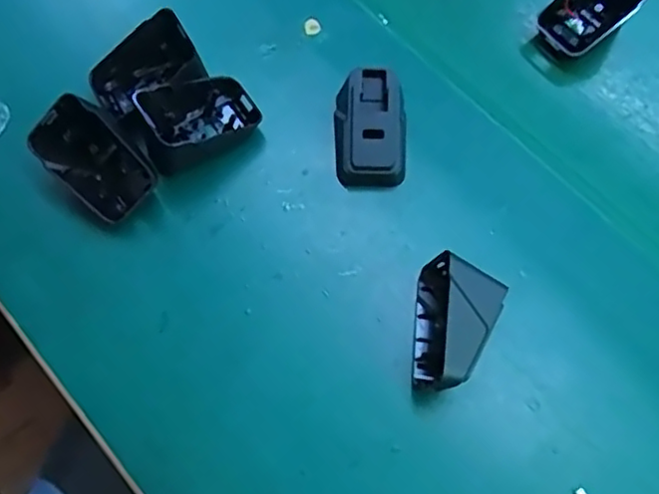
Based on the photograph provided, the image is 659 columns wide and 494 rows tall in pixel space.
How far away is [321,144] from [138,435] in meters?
0.199

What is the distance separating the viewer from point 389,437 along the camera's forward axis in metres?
0.335

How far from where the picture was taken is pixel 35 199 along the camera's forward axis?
37.6 centimetres

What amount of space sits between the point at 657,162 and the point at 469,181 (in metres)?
0.125

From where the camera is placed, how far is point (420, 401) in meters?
0.340

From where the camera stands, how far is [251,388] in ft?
1.126

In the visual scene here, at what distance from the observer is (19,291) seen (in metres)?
0.369

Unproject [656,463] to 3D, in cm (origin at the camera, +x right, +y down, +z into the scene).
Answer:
(16.9, 11.2, 32.8)

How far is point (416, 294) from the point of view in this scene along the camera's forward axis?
0.361m

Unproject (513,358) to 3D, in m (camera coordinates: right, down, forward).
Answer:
(0.101, 0.061, 0.350)

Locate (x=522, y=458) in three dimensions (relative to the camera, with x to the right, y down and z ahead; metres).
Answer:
(0.100, 0.110, 0.330)

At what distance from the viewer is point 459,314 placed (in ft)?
1.037

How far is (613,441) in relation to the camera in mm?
332

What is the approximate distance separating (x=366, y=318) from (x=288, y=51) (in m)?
0.189

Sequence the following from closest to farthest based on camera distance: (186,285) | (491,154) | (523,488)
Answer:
(523,488) → (186,285) → (491,154)

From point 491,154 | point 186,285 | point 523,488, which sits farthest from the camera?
point 491,154

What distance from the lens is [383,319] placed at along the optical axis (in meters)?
0.356

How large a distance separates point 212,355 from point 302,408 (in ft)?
0.188

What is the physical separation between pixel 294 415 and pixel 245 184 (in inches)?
5.52

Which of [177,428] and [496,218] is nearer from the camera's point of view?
[177,428]

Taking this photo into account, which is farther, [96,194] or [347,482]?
[96,194]

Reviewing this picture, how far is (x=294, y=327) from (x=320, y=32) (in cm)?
20.4
